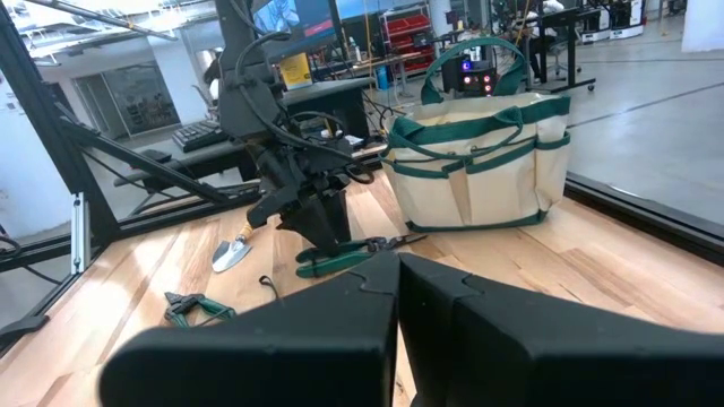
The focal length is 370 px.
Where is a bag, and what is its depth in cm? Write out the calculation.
Pixel: (476, 153)
Edge pixels: (389, 135), (568, 135)
Span in the image = 568 - 389 = 179 px
True span ≈ 19.6 cm
Distance = focal length × true span / span in the image = 370 × 19.6 / 179 = 40.5 cm
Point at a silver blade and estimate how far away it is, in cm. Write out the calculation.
Pixel: (232, 250)
Edge pixels: (213, 269), (240, 242)
Span in the image = √((240 - 213)² + (269 - 242)²) = 38 px
True span ≈ 5.6 cm
Distance = focal length × true span / span in the image = 370 × 5.6 / 38 = 54.5 cm
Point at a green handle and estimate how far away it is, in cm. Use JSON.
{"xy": [320, 269], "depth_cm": 44.2}
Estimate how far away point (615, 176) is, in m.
2.340
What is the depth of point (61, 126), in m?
0.624
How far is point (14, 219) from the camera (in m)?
3.421
